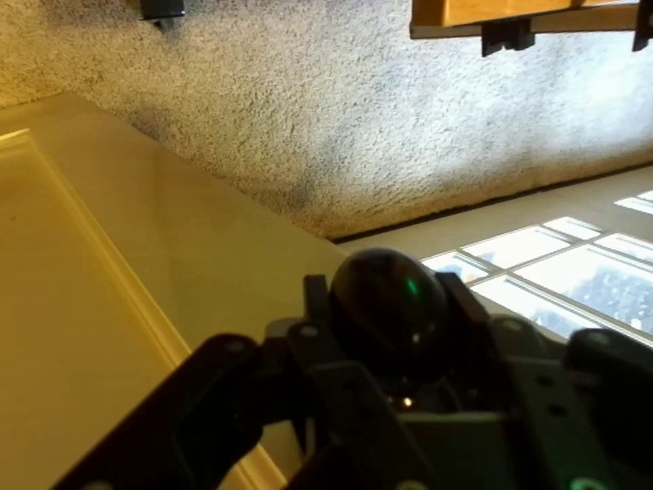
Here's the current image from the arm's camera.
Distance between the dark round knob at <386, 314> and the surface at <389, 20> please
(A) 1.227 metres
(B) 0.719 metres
A
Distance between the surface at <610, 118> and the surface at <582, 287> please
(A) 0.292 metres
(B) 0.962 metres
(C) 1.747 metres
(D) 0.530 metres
B
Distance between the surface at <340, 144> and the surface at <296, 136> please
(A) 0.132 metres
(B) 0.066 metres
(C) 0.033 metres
A
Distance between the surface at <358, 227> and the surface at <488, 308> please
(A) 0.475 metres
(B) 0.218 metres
A
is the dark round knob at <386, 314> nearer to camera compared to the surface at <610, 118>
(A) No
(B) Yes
B
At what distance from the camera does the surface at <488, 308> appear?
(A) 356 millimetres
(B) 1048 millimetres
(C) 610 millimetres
B
